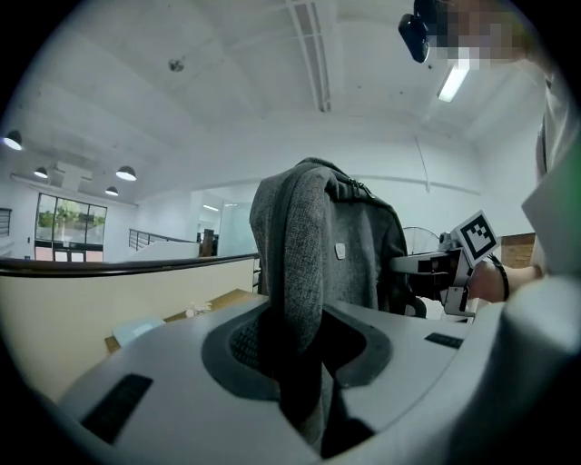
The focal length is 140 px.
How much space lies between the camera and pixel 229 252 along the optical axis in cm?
435.5

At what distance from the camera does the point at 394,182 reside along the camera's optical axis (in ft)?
5.22

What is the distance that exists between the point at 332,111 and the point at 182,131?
338.3 cm

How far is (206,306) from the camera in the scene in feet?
2.17

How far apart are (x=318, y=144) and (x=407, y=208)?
1.57 meters

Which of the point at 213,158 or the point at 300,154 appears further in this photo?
the point at 213,158

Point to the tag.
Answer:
[339, 252]

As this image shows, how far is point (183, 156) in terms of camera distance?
8.922ft

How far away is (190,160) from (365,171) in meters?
3.70

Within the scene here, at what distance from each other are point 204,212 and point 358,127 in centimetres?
487.8

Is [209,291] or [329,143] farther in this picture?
[329,143]

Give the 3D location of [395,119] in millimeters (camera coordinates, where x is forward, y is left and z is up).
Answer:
(1572, -1709, 1871)

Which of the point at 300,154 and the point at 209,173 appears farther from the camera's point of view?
the point at 209,173

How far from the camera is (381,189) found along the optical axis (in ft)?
5.37

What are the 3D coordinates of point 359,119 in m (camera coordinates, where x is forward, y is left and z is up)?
(1.725, -1.074, 1.820)

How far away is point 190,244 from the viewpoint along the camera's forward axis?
86.56 inches

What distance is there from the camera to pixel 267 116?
213.2cm

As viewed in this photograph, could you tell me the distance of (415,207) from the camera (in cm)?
149.6
